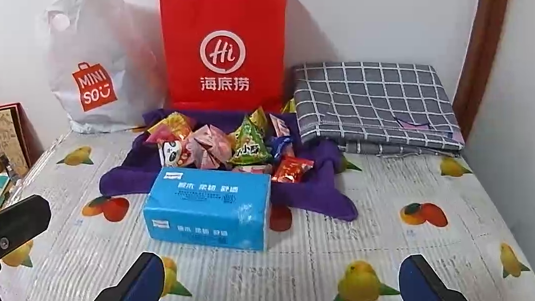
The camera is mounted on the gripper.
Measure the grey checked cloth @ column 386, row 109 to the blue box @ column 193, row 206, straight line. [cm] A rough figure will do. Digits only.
43
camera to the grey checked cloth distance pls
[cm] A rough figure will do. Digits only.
60
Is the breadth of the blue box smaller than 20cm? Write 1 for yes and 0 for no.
1
